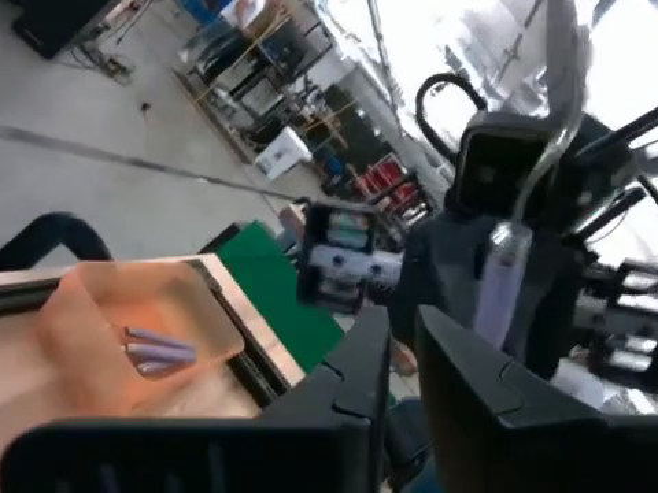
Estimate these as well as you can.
the orange bin at (129, 329)–pixel (176, 175) distance:
10.6 feet.
additional distance pixel (110, 147) beyond pixel (392, 295):
8.9 feet.
pixel (80, 215) camera distance:
7.1 feet.
pixel (161, 91) distance from lens:
15.2 feet.
the orange bin at (129, 329) range from camera:
1.6 feet.
distance camera to pixel (176, 175):
11.5 feet.
sensor-to-pixel (273, 45) distance:
16.7 feet.
